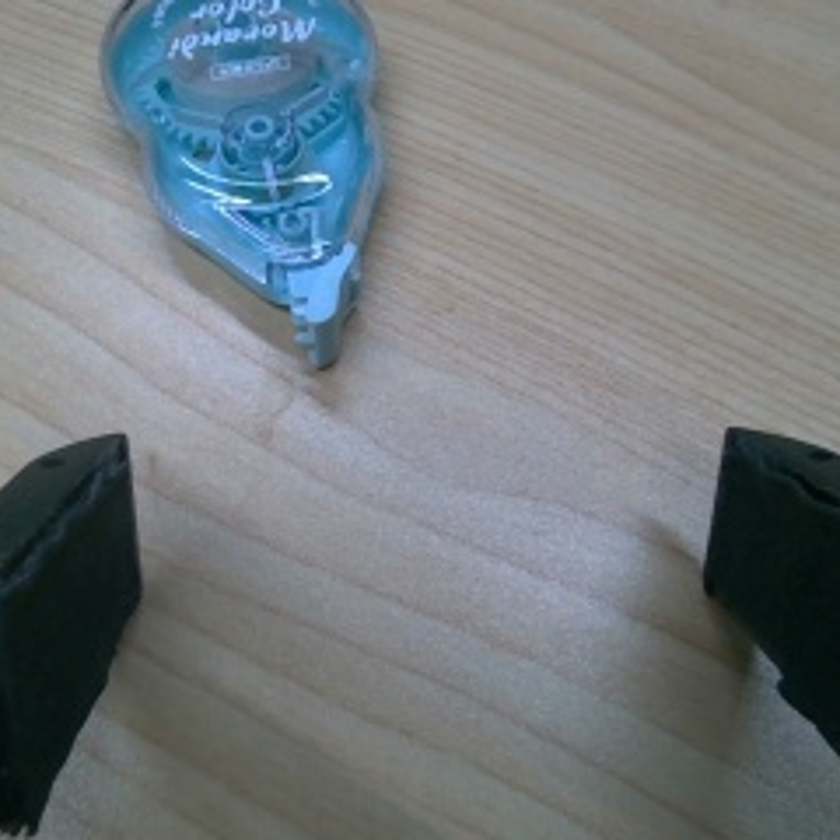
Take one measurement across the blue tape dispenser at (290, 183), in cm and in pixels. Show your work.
Real size ~ 3.9 cm
Edges: (152, 183), (379, 183)
Size in the image = 379 - 152 = 227 px
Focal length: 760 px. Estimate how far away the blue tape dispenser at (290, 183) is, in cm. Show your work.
Distance = focal length * real size / size in the image = 760 * 3.9 / 227 = 13.1 cm
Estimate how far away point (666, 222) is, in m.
0.14
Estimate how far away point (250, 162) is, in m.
0.13
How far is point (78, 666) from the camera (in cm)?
7.3
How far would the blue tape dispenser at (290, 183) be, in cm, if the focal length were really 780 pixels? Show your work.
Distance = focal length * real size / size in the image = 780 * 3.9 / 227 = 13.4 cm
